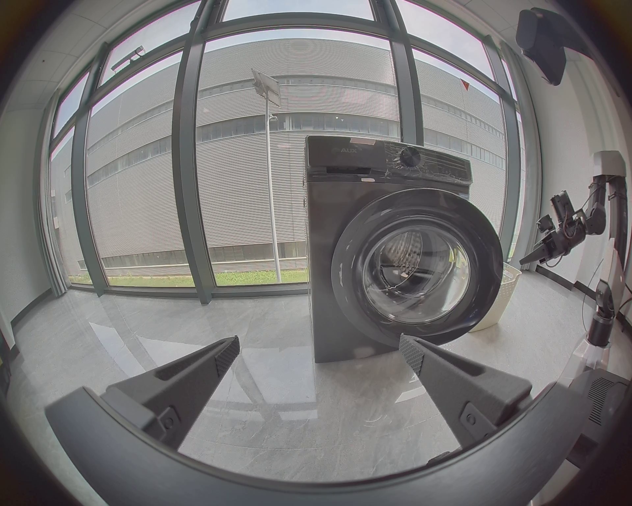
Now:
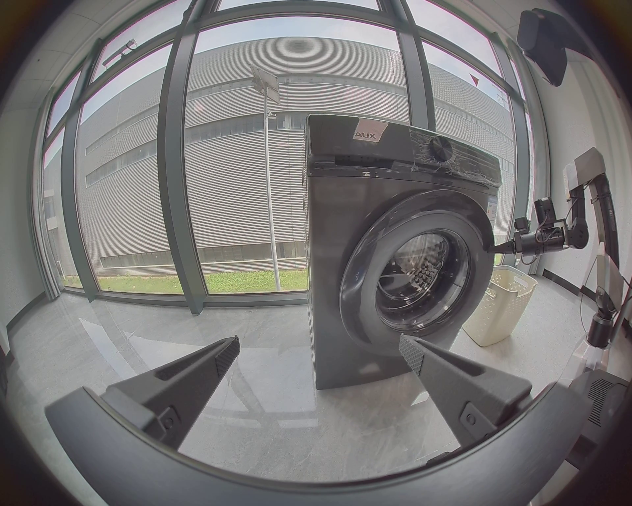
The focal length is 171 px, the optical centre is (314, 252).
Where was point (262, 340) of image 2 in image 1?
[267, 324]
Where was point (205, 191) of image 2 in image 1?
[210, 191]
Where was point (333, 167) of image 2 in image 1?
[325, 175]
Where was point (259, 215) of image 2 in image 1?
[261, 215]
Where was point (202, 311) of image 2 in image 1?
[211, 301]
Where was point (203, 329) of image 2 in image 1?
[211, 317]
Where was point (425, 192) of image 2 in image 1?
[398, 191]
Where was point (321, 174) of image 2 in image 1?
[319, 180]
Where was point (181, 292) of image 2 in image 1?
[191, 284]
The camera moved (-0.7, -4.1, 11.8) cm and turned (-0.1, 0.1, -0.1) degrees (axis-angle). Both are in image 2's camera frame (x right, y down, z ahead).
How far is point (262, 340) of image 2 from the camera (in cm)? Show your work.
Same point in image 1: (267, 324)
Lens distortion: too large to triangulate
Estimated depth ≈ 80.1 cm
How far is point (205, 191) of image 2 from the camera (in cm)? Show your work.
Same point in image 1: (210, 191)
Lens distortion: too large to triangulate
Estimated depth ≈ 87.6 cm
